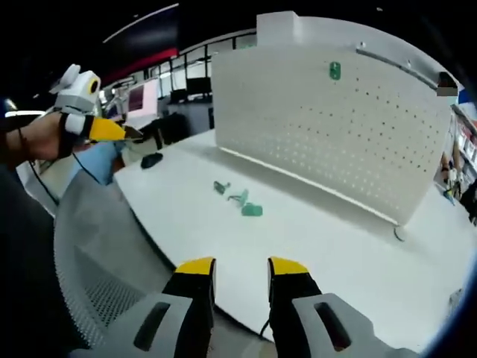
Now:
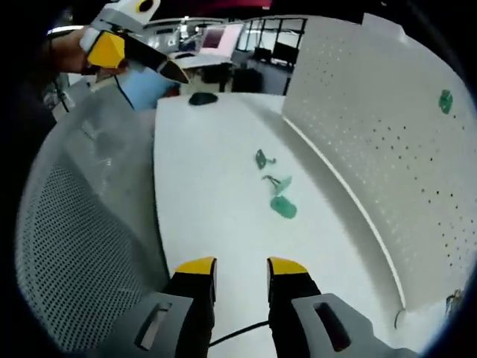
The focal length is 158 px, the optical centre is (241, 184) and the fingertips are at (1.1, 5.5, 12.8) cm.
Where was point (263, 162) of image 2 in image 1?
[222, 188]
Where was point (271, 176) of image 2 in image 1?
[232, 195]
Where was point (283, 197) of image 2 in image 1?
[248, 203]
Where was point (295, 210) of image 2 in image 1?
[261, 208]
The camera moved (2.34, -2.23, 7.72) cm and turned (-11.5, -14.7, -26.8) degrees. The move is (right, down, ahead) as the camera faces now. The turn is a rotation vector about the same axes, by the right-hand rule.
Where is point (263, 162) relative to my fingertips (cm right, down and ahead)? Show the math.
Same point in image 1: (222, 188)
Lens distortion: small
Without the rotation = (222, 188) rotated by (11.5, 14.7, 26.8) degrees = (269, 157)
Shift in x = 269 − 263 = 6 px, too small to triangulate
Estimated depth ≈ 29.6 cm
Right of the camera ≈ 4.2 cm
Down from the camera ≈ -4.3 cm
From the fingertips = (right, down, depth) − fingertips = (4.2, -4.3, 29.6) − (1.1, 5.5, 12.8) = (3.1, -9.8, 16.8) cm
Is that point where the fingertips would close? no
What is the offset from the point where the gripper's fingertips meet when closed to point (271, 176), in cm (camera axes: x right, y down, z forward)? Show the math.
Same point in image 1: (232, 195)
Lens distortion: small
Without the rotation = (232, 195) rotated by (11.5, 14.7, 26.8) degrees = (275, 168)
Shift in y = 168 − 176 = -8 px, too small to triangulate
Estimated depth ≈ 29.7 cm
Right of the camera = (x − centre x) × depth ÷ focal length = (271 − 241) × 29.7 ÷ 158 = 5.6 cm
Down from the camera = (y − centre y) × depth ÷ focal length = (176 − 184) × 29.7 ÷ 158 = -1.5 cm
From the fingertips = (right, down, depth) − fingertips = (5.6, -1.5, 29.7) − (1.1, 5.5, 12.8) = (4.5, -7.0, 16.9) cm
Is that point where the fingertips would close? no
